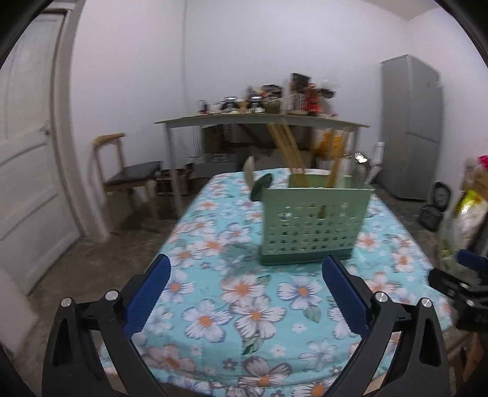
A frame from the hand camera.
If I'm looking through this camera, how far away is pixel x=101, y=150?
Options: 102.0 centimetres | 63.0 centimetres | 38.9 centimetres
102.0 centimetres

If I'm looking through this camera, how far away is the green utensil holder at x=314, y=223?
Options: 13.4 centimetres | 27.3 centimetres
27.3 centimetres

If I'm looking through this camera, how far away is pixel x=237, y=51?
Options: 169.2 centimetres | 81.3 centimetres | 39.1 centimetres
169.2 centimetres

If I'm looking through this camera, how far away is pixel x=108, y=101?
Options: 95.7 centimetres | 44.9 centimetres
95.7 centimetres

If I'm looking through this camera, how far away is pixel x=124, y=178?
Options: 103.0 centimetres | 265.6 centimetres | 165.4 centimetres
103.0 centimetres

